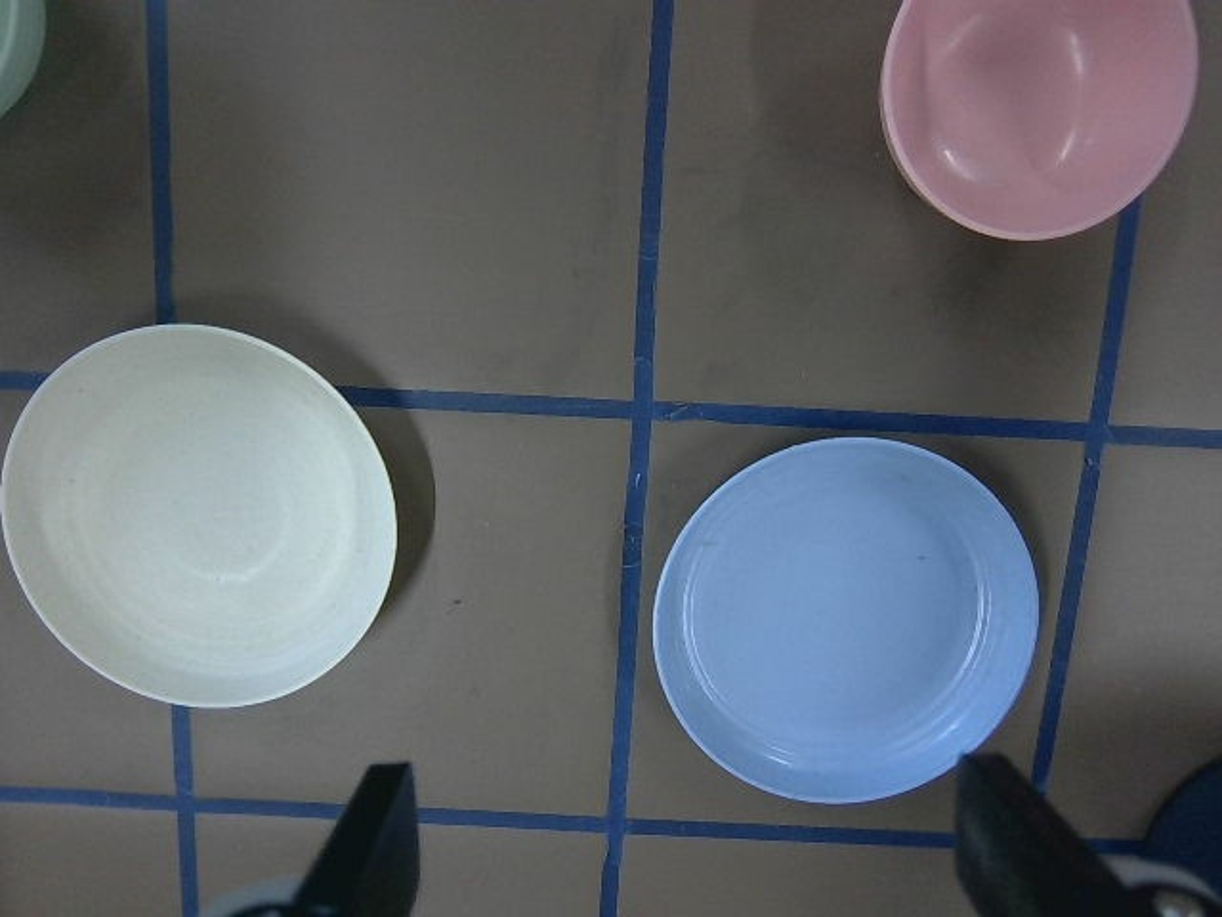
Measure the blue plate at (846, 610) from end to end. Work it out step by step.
Real span: about 19.8 cm
Edges: (655, 619), (1037, 619)
Span in the image = 1037 - 655 = 382 px
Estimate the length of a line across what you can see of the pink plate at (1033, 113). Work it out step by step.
Real span: about 13.3 cm
Edges: (883, 120), (1186, 120)
Span in the image = 1186 - 883 = 303 px
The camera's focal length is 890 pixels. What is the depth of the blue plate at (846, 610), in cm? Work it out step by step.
Depth = focal length * real span / span in the image = 890 * 19.8 / 382 = 46.1 cm
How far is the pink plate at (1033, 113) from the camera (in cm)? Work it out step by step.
Depth = focal length * real span / span in the image = 890 * 13.3 / 303 = 39.1 cm
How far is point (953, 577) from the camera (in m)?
0.47
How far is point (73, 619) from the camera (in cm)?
46.4
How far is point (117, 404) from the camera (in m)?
0.44
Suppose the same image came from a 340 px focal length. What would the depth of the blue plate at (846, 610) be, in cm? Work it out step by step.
Depth = focal length * real span / span in the image = 340 * 19.8 / 382 = 17.6 cm
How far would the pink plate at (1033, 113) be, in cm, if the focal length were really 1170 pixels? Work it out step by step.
Depth = focal length * real span / span in the image = 1170 * 13.3 / 303 = 51.4 cm
